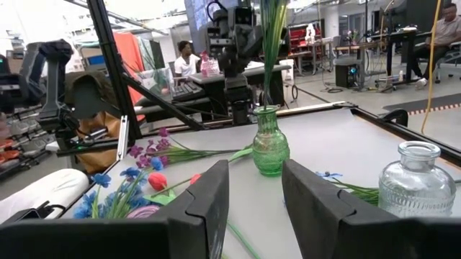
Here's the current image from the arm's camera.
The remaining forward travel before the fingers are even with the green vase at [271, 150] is 31.5 cm.
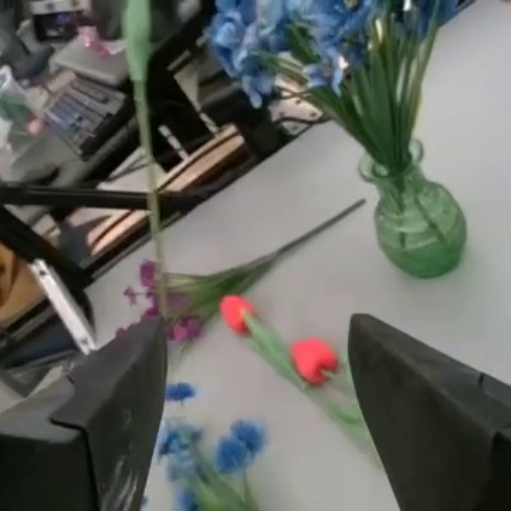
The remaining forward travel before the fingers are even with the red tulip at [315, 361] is 26.0 cm.
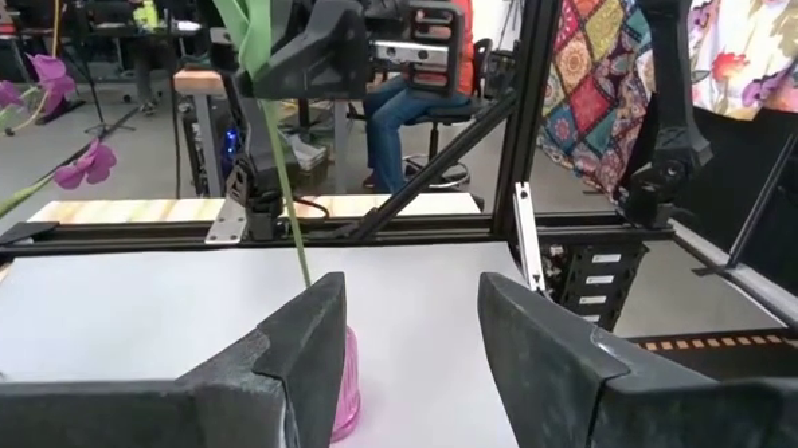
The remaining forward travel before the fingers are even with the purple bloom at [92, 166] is 18.0 cm.
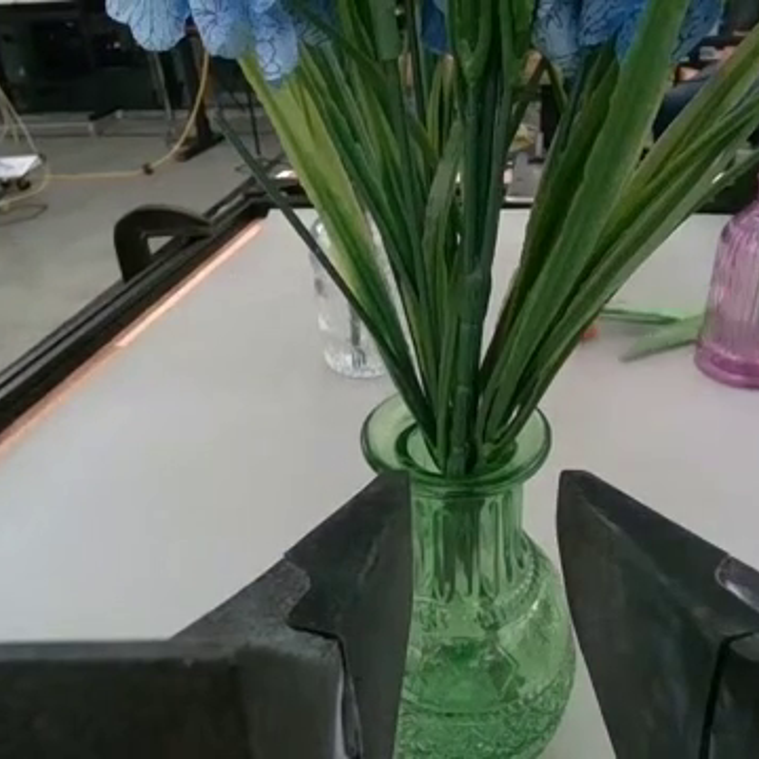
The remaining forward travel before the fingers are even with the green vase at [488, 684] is 5.8 cm.
